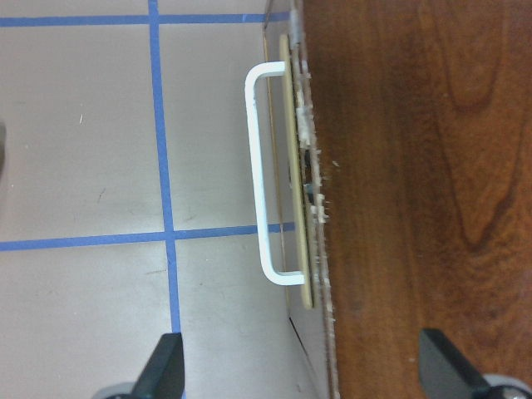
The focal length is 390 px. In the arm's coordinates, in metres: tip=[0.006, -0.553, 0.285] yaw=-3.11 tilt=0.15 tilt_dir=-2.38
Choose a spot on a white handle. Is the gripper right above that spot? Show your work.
White handle: pixel (258, 174)
Where the gripper would land: (266, 276)
Offset right in the image ≈ -0.005 m
Offset up in the image ≈ 0.076 m
Image right, in the arm's axes = (cos(yaw), sin(yaw)) = (cos(-3.11), sin(-3.11)) = (-1.000, -0.032)
Image up, in the arm's axes = (-sin(yaw), cos(yaw)) = (0.032, -1.000)
Move = offset right · image right + offset up · image up = -0.005 · (-1.000, -0.032) + 0.076 · (0.032, -1.000) = (0.007, -0.076) m
Goal = tip + move = (0.006, -0.553) + (0.007, -0.076) = (0.013, -0.629) m
Distance to move = √(0.007² + (-0.076)²) = 0.076 m
Lined up (within 0.02 m)? 0.076 ≥ 0.02, so no
